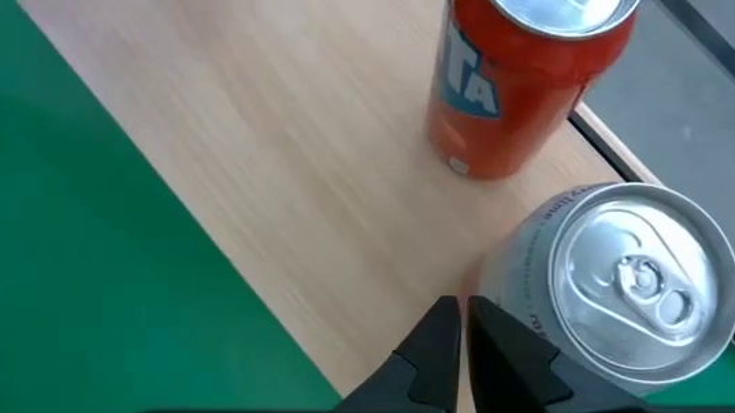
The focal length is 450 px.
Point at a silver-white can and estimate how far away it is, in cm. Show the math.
Location: (612, 271)
Edges: (535, 212), (725, 345)
Span in the image = √((725 - 535)² + (345 - 212)²) = 232 px
Physical span ≈ 7.0 cm
Depth = focal length × physical span / span in the image = 450 × 7.0 / 232 = 13.6 cm
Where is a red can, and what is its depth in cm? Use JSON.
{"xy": [527, 49], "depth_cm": 13.7}
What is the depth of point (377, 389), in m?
0.063
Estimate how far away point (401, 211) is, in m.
0.242
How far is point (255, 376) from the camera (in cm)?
26.1
